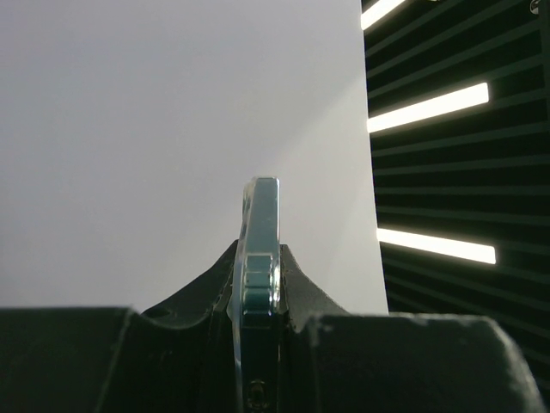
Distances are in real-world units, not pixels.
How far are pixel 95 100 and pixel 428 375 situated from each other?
77.4 centimetres

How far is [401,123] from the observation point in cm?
242.6

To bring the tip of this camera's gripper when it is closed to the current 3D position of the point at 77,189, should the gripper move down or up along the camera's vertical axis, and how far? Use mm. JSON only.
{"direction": "up", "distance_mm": 58}

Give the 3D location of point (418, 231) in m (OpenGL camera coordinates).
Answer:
(1.090, -0.161, -2.518)

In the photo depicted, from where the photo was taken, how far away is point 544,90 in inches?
65.34

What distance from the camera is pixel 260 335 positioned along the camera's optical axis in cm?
8.3

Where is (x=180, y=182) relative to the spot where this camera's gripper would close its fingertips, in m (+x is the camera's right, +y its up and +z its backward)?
(-0.201, 0.078, -0.606)

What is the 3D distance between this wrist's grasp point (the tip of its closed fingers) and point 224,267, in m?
0.04

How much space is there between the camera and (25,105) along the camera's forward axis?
0.62 metres

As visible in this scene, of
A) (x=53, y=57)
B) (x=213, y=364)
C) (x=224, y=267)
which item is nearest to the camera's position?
(x=213, y=364)

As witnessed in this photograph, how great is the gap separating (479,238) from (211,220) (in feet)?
6.36

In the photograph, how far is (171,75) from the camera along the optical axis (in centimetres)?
72.5

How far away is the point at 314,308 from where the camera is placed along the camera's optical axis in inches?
3.13

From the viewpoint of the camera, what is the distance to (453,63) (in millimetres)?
1964

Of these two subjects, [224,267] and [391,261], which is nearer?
[224,267]

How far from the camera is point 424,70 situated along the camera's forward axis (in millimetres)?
2130

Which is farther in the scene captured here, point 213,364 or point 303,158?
point 303,158

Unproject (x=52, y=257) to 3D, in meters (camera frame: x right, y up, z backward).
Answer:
(-0.430, -0.092, -0.652)

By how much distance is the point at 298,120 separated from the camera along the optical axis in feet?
2.87

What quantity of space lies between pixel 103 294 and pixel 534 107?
2065 mm

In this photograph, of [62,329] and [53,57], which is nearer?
[62,329]

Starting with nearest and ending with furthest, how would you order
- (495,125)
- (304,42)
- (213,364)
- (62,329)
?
(62,329) → (213,364) → (304,42) → (495,125)

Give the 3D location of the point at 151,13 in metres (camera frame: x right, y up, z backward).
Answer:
(-0.255, 0.412, -0.701)

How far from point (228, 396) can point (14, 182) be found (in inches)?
28.19

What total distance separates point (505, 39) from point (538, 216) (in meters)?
0.94

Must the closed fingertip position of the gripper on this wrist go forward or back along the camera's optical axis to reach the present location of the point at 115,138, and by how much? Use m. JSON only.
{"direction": "forward", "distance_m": 0.539}

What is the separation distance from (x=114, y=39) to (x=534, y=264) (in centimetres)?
222.0
